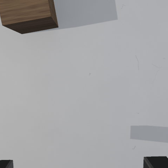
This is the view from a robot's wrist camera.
The distance between the camera and the block near (27, 15) comes out to 0.14 metres.
The distance between the camera and pixel (23, 24) comes out to 0.15 metres.
The distance between the camera and pixel (124, 158) comes out to 0.20 metres.
The distance between the camera and pixel (134, 6) comes out to 0.18 metres.
The distance between the camera and pixel (125, 4) comes out to 0.18 metres.
The distance between the camera and pixel (152, 92) comes out to 0.19 metres.
